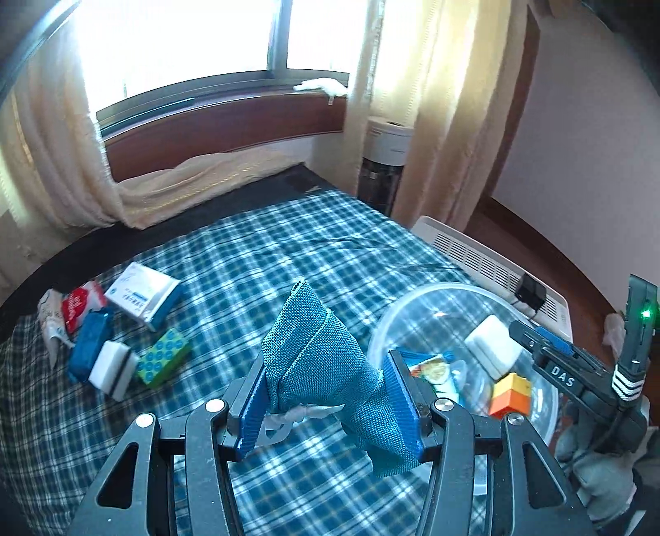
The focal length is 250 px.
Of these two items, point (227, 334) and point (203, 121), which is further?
point (203, 121)

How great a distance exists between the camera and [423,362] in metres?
0.212

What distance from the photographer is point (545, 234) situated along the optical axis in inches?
68.26

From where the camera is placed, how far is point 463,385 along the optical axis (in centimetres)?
21.9

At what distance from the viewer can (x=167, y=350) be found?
0.201 metres

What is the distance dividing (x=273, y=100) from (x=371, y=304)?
1.501 feet

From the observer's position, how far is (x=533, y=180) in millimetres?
1604

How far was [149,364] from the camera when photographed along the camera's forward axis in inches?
7.38

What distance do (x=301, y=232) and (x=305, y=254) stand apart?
0.165ft

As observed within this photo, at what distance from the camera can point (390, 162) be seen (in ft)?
1.738

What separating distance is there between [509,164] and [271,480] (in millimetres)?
2657

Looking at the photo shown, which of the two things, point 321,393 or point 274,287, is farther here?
point 274,287

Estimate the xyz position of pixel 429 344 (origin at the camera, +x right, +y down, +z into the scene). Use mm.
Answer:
(105, 58, 253)

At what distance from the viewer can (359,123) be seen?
466mm

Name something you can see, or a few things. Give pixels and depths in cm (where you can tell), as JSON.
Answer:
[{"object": "printed packet", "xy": [433, 367], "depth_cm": 20.9}, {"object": "red packet", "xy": [80, 307]}, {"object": "teal woven cloth", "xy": [313, 355], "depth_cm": 10.7}, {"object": "checked blue bedspread", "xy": [256, 256], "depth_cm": 31.1}, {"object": "green dotted box", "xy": [163, 357], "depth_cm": 19.5}, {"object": "blue block", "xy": [90, 346]}]

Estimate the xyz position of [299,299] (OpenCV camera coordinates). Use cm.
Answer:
(-1.4, 0.4, 11.2)

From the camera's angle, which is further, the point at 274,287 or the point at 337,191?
the point at 337,191

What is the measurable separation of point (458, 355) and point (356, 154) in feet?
1.565
